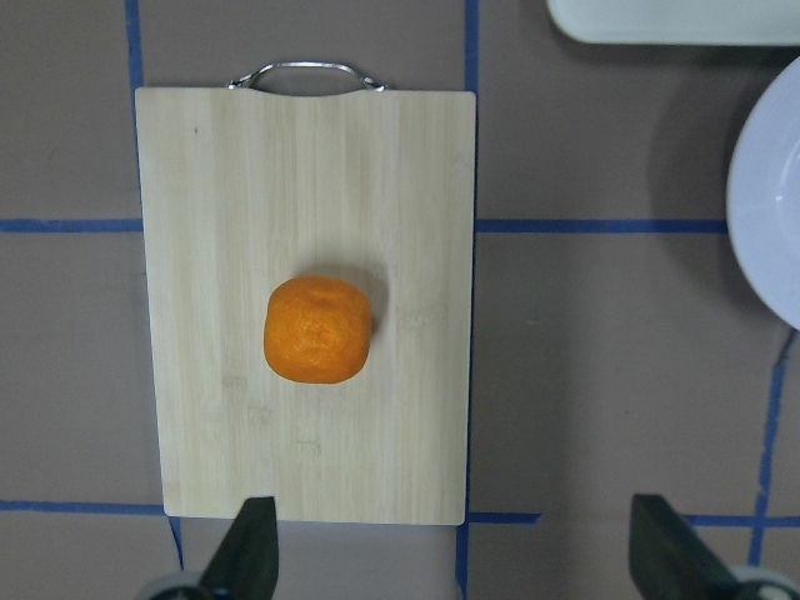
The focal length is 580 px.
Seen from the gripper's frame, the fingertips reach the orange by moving 64 mm left, 21 mm up and 193 mm forward.
